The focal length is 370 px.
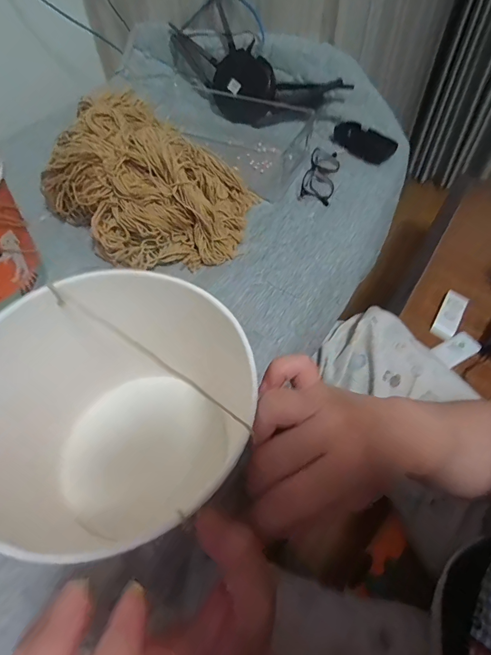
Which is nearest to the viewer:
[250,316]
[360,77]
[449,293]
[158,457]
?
[158,457]

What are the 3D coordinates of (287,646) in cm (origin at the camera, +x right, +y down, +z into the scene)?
(4.2, 30.3, 36.8)

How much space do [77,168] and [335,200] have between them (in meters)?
0.34

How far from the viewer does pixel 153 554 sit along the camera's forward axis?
17.9 centimetres

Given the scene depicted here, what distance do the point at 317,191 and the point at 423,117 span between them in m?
1.54

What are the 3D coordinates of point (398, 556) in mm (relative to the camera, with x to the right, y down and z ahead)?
(213, 312, 509)

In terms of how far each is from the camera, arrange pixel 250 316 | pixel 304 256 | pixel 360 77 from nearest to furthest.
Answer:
1. pixel 250 316
2. pixel 304 256
3. pixel 360 77

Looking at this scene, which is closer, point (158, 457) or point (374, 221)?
point (158, 457)

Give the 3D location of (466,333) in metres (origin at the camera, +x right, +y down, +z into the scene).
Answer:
(0.485, 0.010, 0.768)

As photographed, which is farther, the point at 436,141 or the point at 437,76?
the point at 436,141

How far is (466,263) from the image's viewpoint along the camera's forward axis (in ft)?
2.86

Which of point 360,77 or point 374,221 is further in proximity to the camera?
point 360,77

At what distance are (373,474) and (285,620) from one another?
0.28 metres

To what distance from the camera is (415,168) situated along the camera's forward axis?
5.593 ft

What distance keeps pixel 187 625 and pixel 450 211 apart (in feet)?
4.24

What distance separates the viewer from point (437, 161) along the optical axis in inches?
70.86

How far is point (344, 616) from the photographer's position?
0.41m

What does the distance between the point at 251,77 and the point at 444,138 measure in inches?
61.38

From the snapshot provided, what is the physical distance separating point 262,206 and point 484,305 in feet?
2.10

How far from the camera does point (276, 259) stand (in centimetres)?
45.0

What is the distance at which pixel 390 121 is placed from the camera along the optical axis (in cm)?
61.8

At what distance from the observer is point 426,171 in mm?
1680

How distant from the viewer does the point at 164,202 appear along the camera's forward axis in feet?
1.35
